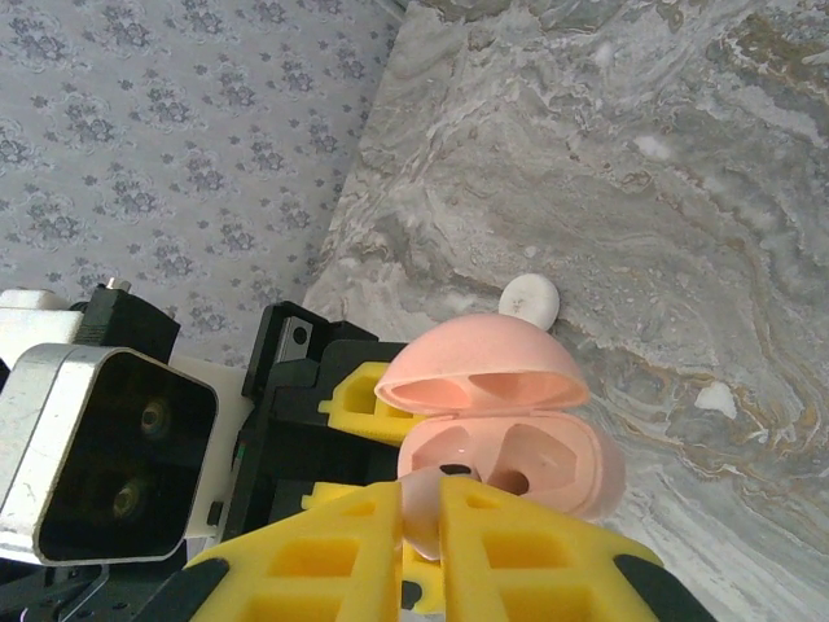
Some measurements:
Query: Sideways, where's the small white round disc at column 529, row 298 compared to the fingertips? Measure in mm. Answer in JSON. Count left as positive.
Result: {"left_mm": -83}
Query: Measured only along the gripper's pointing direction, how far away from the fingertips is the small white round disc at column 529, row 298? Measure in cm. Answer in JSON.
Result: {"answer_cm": 27.0}
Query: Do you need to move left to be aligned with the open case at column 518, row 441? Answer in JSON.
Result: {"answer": false}
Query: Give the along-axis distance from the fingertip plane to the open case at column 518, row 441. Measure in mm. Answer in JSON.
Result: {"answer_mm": 14}
